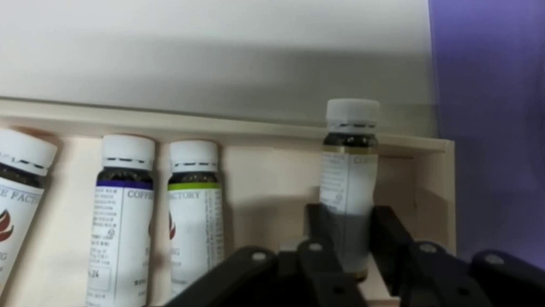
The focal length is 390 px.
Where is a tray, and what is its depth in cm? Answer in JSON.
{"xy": [255, 127], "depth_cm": 18.0}
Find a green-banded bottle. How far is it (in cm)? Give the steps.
Position in the image: (195, 223)
Edges: (168, 219), (223, 217)
Apparent size = sqrt((223 - 168)^2 + (219 - 217)^2) = 55 px
Physical size: about 2.4 cm
Distance = focal length * physical size / apparent size = 390 * 2.4 / 55 = 17.0 cm
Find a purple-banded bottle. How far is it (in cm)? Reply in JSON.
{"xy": [119, 234], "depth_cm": 16.5}
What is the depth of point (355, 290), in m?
0.098
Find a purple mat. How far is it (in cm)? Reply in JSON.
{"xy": [487, 234], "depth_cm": 23.1}
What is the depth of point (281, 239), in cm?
20.1
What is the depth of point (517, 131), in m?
0.240
